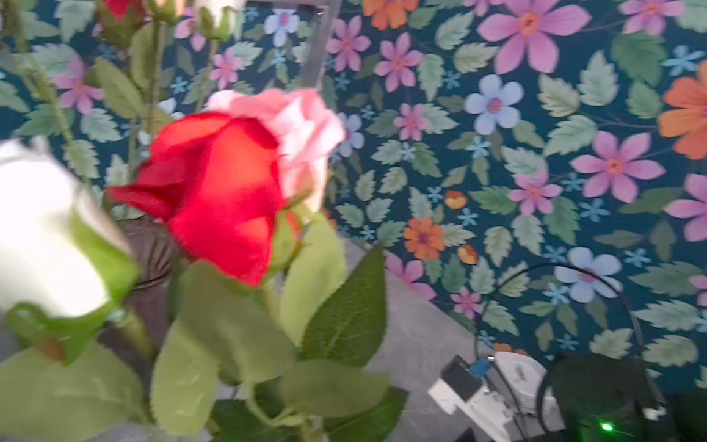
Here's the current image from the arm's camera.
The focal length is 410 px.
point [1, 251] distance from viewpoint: 9.9 centimetres.
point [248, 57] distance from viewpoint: 78.1 centimetres.
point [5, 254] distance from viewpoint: 9.9 centimetres.
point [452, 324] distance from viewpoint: 81.6 centimetres.
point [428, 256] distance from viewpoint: 90.3 centimetres.
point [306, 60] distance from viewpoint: 91.9 centimetres.
